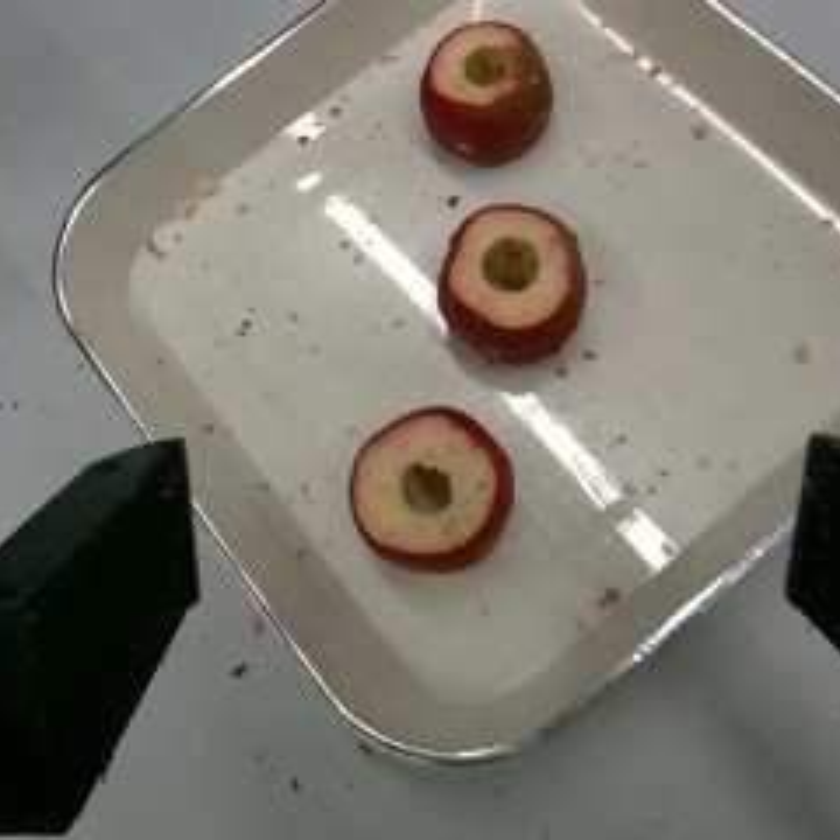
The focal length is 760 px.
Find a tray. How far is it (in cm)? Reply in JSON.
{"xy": [792, 313], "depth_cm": 15.4}
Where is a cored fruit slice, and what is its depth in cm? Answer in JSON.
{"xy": [432, 467], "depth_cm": 13.7}
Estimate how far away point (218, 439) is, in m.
0.165
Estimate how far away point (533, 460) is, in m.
0.154
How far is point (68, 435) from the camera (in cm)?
17.4
